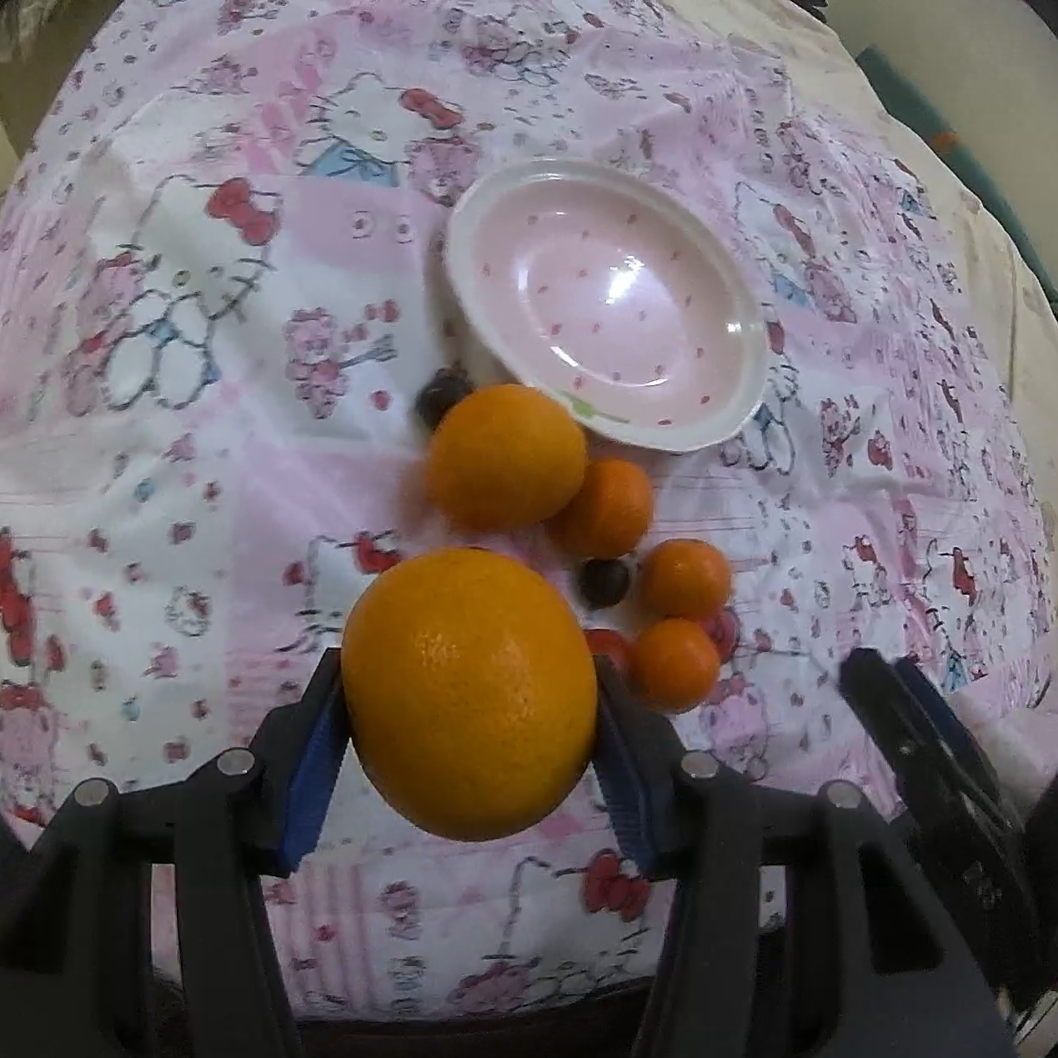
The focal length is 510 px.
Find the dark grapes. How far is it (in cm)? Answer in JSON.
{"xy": [604, 582], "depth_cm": 22.7}
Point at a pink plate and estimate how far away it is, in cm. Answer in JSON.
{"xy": [745, 401], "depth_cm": 25.3}
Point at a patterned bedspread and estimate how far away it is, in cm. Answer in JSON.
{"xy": [147, 468], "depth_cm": 17.0}
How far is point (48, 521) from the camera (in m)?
0.160
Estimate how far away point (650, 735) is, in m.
0.083
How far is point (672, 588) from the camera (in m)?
0.215
